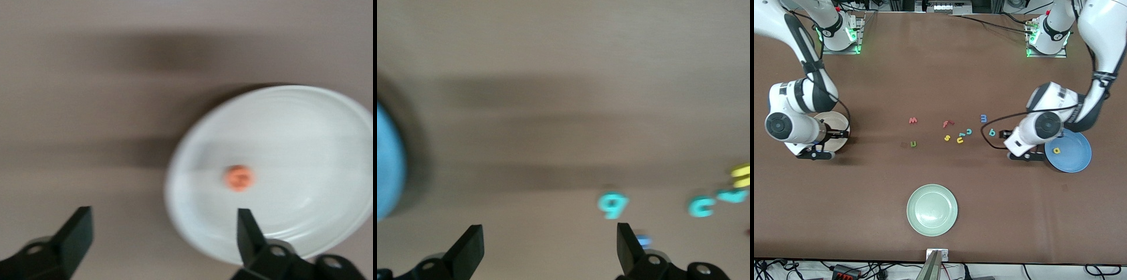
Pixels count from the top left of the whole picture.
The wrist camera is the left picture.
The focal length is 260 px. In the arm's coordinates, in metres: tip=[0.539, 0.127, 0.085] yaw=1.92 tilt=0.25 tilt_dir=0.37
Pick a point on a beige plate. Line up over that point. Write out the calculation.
Beige plate: pixel (316, 127)
Going straight down, the gripper lands at: (171, 150)
Error right in the image: about 0.133 m
Error up in the image: about 0.024 m
Image right, in the arm's axes = (cos(yaw), sin(yaw)) = (cos(1.92), sin(1.92)) = (-0.342, 0.940)
Image up, in the arm's axes = (-sin(yaw), cos(yaw)) = (-0.940, -0.342)
Move = error right * image right + error up * image up = 0.133 * (-0.342, 0.940) + 0.024 * (-0.940, -0.342) = (-0.068, 0.117) m
Target = tip + move = (0.539, 0.127) + (-0.068, 0.117) = (0.471, 0.244) m
Length of the move = sqrt((-0.068)^2 + 0.117^2) = 0.135 m
Lined up to begin with (within 0.02 m)? 0.135 >= 0.02, so no
